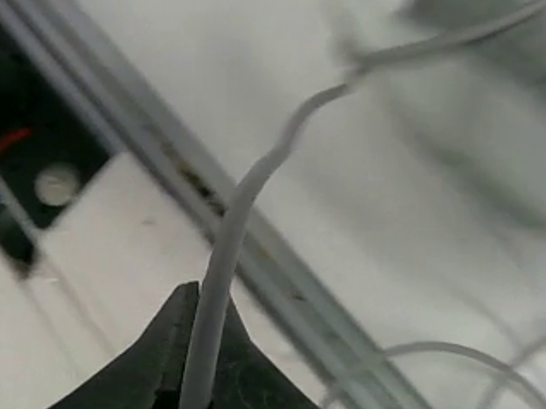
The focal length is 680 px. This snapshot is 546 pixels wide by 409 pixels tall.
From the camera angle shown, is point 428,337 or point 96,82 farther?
point 96,82

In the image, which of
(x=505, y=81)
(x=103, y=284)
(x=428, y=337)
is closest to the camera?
(x=505, y=81)

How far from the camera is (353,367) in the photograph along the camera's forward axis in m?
0.359

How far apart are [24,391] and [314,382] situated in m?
0.194

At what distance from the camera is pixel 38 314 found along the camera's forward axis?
0.430 m

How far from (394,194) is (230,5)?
0.510 ft

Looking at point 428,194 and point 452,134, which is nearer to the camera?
point 452,134

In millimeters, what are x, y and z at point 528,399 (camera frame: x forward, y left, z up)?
(330, -121, -93)

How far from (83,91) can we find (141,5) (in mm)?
68

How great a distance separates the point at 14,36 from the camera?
0.468 m

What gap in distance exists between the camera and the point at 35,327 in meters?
0.429

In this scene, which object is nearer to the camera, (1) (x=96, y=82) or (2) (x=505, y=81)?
(2) (x=505, y=81)

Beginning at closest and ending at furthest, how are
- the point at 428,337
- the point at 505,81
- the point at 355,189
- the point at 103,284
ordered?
the point at 505,81 → the point at 428,337 → the point at 355,189 → the point at 103,284

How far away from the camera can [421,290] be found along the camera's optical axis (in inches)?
13.93

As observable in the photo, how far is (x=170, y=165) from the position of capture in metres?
0.413

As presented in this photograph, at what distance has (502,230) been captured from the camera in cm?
34.4

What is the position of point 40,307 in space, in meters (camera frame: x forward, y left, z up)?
(0.431, 0.152, -0.067)

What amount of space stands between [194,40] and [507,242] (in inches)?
8.62

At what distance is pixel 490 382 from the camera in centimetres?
33.7

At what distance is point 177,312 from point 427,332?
0.833ft

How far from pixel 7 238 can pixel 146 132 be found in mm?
124

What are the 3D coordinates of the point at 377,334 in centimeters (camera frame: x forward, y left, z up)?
(35.8, -5.4, -6.8)

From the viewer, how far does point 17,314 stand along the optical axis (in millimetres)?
436
